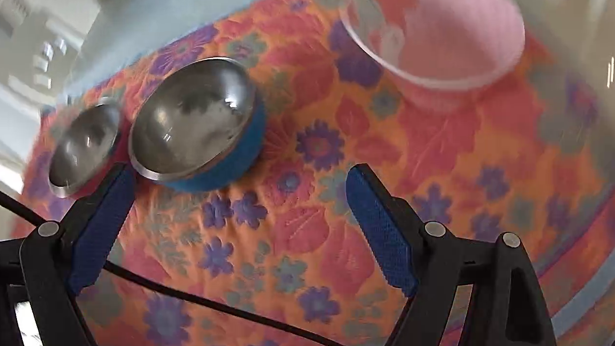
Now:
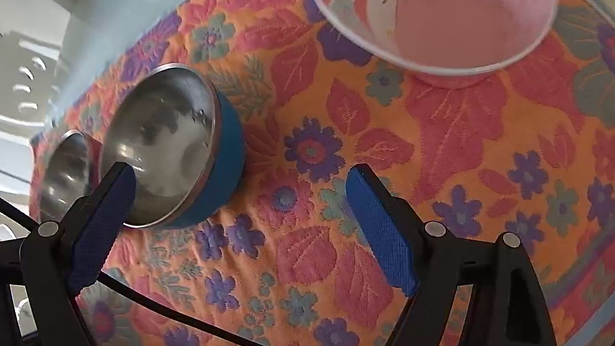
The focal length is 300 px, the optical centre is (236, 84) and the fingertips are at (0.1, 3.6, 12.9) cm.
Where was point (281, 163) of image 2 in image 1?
[291, 153]
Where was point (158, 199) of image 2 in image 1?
[177, 164]
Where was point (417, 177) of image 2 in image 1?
[401, 175]
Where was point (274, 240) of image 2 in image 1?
[275, 215]
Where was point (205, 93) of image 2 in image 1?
[244, 82]
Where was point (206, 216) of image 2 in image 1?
[217, 187]
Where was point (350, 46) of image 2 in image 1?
[361, 72]
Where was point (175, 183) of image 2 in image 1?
[195, 155]
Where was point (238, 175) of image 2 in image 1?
[252, 158]
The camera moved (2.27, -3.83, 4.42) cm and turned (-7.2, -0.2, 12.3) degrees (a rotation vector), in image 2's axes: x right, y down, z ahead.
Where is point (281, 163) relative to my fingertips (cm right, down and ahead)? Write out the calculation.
Same point in image 1: (291, 153)
Lens distortion: small
Corrected for the turn = (291, 153) rotated by (7.2, 0.2, -12.3) degrees = (300, 101)
Shift in y = 101 - 163 = -62 px
Pixels from centre = 101 - 84 = 17 px
Depth = (focal length × move down - pixels from centre × move ahead) / shift = (300 × (-3.83) - 17 × 4.42) / (-62) = (-1149 - 75.14) / (-62) = -1224.14 / (-62) = 19.7 cm
Right of the camera ≈ 3.1 cm
Down from the camera ≈ 5.4 cm
Offset = (right, down, depth) - fingertips = (3.1, 5.4, 19.7) - (0.1, 3.6, 12.9) = (3.0, 1.8, 6.8) cm
Between the fingers? no
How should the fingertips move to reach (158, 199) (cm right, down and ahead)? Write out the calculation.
Same point in image 1: (177, 164)
Lens distortion: too large to triangulate
Depth by eye ≈ 20.5 cm
Right of the camera ≈ -5.8 cm
Down from the camera ≈ 8.5 cm
Offset = (right, down, depth) - fingertips = (-5.8, 8.5, 20.5) - (0.1, 3.6, 12.9) = (-5.9, 4.9, 7.6) cm
Between the fingers? no
